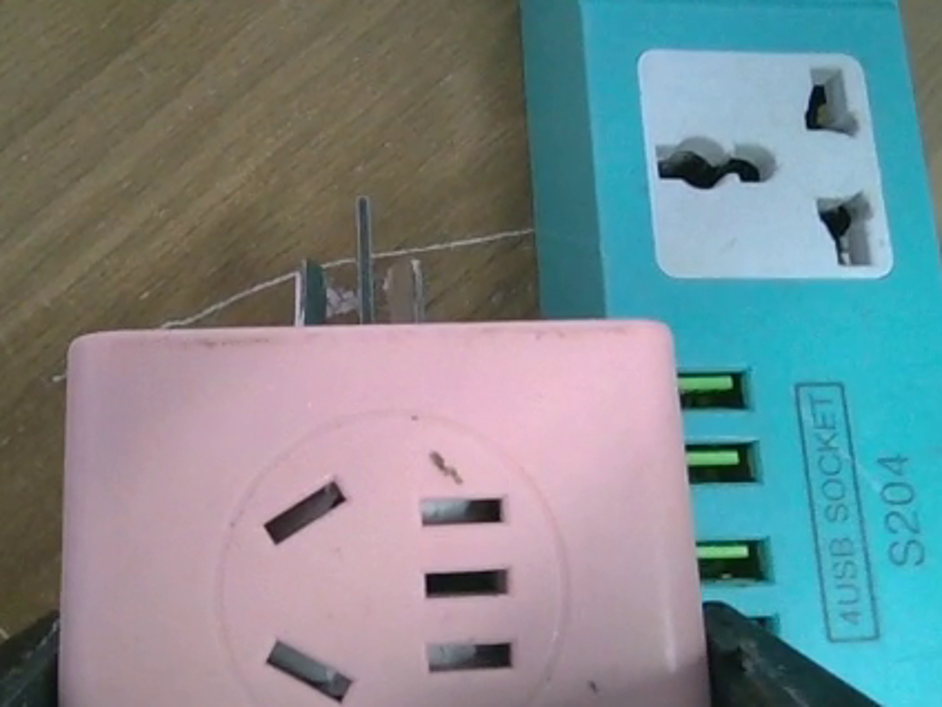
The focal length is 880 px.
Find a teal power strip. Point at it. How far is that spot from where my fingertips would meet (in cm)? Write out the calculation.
Where the fingertips would meet: pixel (385, 664), depth ~ 9.5 cm
Teal power strip: pixel (729, 154), depth ~ 12.1 cm
Ahead = object depth - fingertip depth = 12.1 - 9.5 = 2.6 cm
Right of the fingertips ~ 4.8 cm
Down from the fingertips ~ -6.2 cm
Distance = sqrt(ahead**2 + right**2 + down**2) = sqrt(2.6**2 + 4.8**2 + (-6.2)**2) = 8.3 cm
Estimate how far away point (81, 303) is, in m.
0.140
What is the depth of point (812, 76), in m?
0.125
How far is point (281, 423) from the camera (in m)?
0.079
